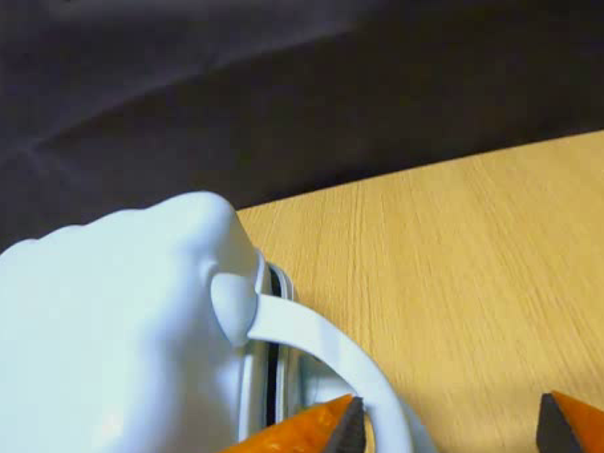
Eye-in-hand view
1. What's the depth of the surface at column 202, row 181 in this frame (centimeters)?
47.1
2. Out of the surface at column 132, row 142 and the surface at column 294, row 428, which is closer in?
surface at column 294, row 428
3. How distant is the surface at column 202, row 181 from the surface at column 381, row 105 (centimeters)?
21.9
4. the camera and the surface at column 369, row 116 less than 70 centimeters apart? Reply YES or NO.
YES
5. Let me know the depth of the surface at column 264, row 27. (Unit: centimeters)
35.8
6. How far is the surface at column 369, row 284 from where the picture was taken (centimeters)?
31.1
